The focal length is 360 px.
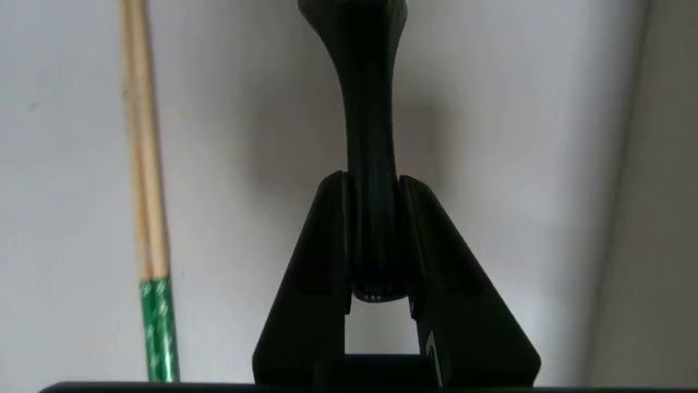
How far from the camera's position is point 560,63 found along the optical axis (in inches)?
6.83

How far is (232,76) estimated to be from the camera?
0.178 meters

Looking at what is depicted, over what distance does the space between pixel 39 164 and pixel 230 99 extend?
0.104m

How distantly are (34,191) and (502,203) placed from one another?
23.9 cm

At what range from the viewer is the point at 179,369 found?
0.187 metres

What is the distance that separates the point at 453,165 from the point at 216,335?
0.150m

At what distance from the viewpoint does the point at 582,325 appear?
0.172 m

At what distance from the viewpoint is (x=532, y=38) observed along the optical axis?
17.4 centimetres

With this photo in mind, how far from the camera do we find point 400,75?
0.579ft

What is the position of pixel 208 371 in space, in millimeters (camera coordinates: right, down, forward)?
(-73, 92, 184)

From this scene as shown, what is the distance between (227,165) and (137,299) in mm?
85

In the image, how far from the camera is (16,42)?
17.7 centimetres

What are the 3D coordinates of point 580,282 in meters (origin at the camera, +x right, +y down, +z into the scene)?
(0.114, 0.042, 0.172)

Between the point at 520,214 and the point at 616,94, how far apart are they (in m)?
0.069

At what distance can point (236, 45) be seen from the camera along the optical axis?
6.99 inches

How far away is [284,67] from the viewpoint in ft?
0.584

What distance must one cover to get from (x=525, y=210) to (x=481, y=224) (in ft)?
0.075

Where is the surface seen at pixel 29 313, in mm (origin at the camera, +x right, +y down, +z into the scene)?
(-166, 62, 184)
